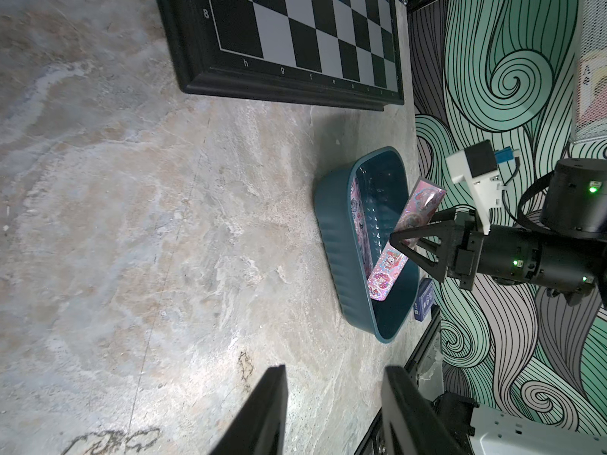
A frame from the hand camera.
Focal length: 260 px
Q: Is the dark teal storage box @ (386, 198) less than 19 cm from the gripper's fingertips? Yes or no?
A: no
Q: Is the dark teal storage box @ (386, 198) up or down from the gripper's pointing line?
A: down
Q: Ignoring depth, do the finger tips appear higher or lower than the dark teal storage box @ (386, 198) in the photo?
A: lower
